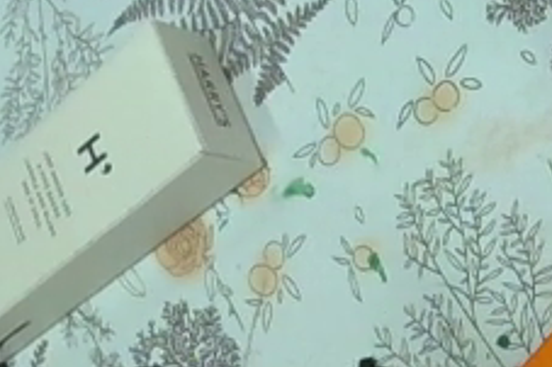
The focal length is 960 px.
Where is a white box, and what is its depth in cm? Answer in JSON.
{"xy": [147, 144], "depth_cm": 33.0}
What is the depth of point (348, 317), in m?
0.319
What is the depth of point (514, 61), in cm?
28.7
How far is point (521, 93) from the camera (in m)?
0.285
